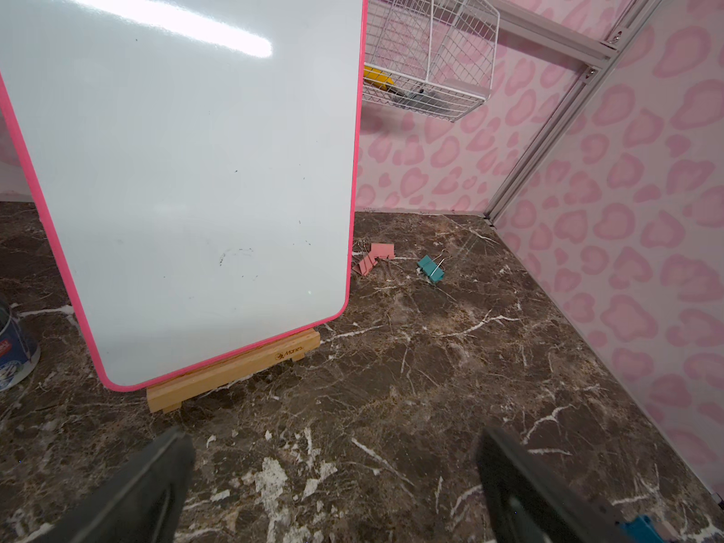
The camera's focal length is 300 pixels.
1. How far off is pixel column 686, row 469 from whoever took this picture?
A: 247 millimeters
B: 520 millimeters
B
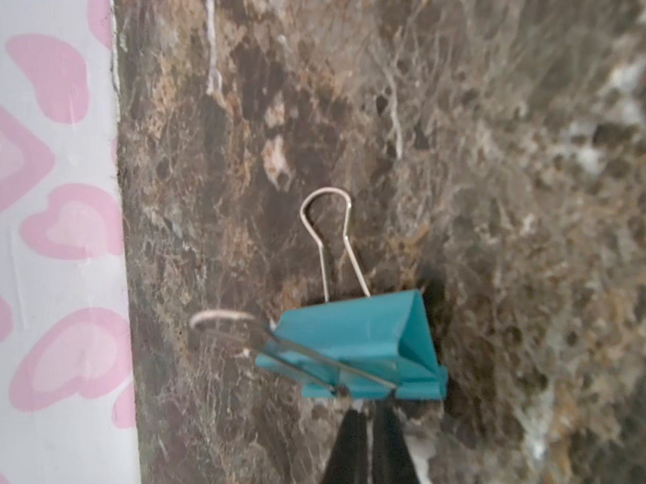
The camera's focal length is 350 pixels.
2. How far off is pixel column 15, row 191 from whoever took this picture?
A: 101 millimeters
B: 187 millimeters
B
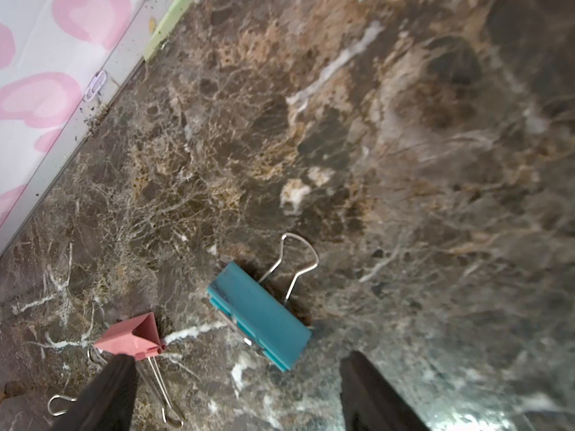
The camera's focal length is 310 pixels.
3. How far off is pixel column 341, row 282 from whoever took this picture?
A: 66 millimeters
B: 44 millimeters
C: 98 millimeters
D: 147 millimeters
D
